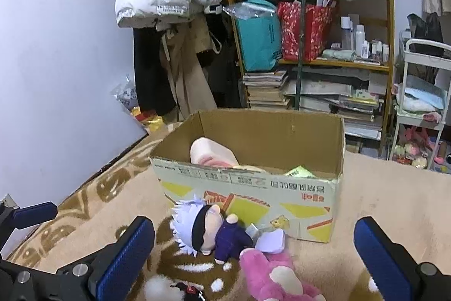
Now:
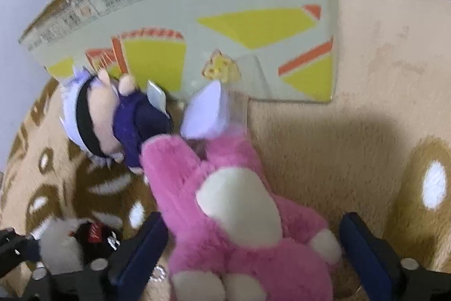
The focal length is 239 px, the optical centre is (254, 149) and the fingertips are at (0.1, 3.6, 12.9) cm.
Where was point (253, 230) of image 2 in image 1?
[293, 289]
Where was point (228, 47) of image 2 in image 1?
[288, 215]
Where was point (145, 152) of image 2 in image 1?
[244, 254]
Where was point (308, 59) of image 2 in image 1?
[321, 225]
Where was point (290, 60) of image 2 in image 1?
[313, 224]
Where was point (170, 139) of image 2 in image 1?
[256, 250]
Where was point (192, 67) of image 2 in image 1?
[267, 218]
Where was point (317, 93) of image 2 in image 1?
[322, 238]
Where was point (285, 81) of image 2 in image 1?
[308, 232]
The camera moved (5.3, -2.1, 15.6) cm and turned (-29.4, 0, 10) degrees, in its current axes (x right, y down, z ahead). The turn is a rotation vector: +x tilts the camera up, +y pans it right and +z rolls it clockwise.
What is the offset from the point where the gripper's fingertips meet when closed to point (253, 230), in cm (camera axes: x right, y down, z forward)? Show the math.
Same point in image 1: (293, 289)
Lens distortion: too large to triangulate
Estimated depth ≈ 9.2 cm
Right of the camera ≈ 0.0 cm
Down from the camera ≈ 3.3 cm
From the fingertips = (right, down, depth) - fingertips = (0.0, 3.3, 9.2) - (0.1, 3.6, 12.9) = (-0.1, -0.3, -3.7) cm
Between the fingers? maybe
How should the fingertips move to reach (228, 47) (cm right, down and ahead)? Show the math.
Same point in image 1: (288, 215)
Lens distortion: too large to triangulate
Estimated depth ≈ 11.1 cm
Right of the camera ≈ -1.3 cm
Down from the camera ≈ -5.1 cm
From the fingertips = (right, down, depth) - fingertips = (-1.3, -5.1, 11.1) - (0.1, 3.6, 12.9) = (-1.4, -8.7, -1.8) cm
Between the fingers? no
